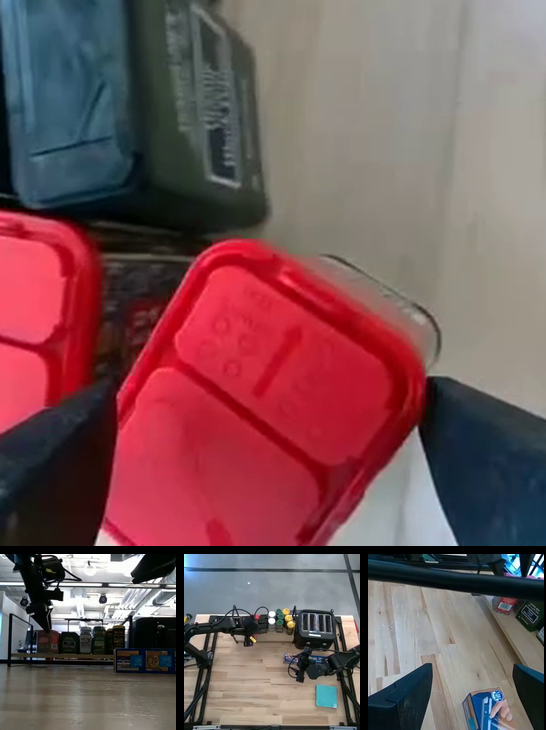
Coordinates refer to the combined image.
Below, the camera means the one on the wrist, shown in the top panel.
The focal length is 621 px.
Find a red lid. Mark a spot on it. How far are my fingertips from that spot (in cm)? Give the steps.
Where the fingertips would meet: pixel (273, 404), depth ≈ 11.0 cm
Red lid: pixel (174, 358), depth ≈ 10.4 cm
Forward = object depth - fingertip depth = 10.4 - 11.0 = -0.6 cm
Right of the fingertips ≈ -1.7 cm
Down from the fingertips ≈ -0.9 cm
Straight-line distance = √(forward² + right² + down²) = √((-0.6)² + (-1.7)² + (-0.9)²) = 2.0 cm
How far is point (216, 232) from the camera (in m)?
0.175
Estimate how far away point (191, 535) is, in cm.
10.5
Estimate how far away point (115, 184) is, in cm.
11.5
